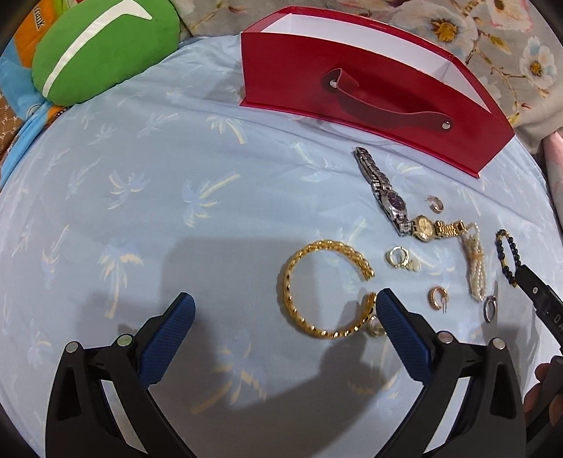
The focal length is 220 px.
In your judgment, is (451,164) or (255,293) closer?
(255,293)

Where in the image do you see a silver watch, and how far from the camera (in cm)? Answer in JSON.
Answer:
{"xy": [383, 189], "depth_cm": 16.6}

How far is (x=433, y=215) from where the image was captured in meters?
0.16

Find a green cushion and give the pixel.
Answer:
(103, 42)

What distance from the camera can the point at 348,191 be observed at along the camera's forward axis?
0.17 m

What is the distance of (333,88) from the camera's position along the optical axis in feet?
0.60

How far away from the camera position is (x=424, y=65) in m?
0.27

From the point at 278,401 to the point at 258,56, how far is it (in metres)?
0.27

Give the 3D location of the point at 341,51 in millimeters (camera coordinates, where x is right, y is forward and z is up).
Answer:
(53, 145, 157)

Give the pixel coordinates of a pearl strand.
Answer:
(475,266)

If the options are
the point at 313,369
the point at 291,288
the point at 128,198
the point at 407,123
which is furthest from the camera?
the point at 407,123

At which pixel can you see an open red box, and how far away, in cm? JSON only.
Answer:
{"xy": [359, 93], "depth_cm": 18.0}

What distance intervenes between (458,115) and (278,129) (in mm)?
194

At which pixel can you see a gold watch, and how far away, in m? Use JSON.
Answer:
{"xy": [433, 227], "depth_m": 0.152}

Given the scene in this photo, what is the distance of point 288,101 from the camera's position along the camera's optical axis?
0.21m

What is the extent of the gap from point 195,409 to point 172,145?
209 millimetres

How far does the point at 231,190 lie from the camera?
158 mm

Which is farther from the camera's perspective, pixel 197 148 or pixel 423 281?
pixel 197 148

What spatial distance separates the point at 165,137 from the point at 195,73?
0.591 ft

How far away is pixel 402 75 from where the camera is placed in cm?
14.5

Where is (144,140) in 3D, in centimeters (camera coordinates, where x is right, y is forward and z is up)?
(-14.0, 18.4, 9.0)

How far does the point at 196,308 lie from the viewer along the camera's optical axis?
0.376ft

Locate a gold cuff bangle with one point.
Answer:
(321, 287)
